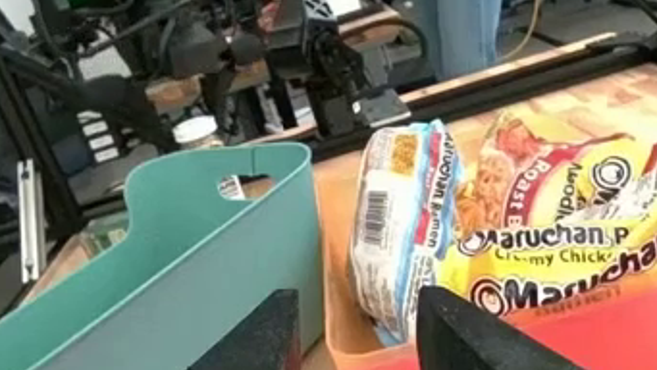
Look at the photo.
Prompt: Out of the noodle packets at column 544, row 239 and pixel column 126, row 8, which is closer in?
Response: Should be the noodle packets at column 544, row 239.

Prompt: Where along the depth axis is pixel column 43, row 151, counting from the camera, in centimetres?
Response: Its depth is about 76.0 centimetres.

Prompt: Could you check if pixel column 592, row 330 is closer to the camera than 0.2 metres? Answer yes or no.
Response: no

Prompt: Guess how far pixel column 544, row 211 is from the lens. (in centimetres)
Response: Roughly 34.8 centimetres.

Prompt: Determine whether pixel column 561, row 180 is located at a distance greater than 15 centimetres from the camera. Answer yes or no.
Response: yes

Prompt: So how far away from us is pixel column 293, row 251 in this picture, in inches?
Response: Maybe 14.8 inches.

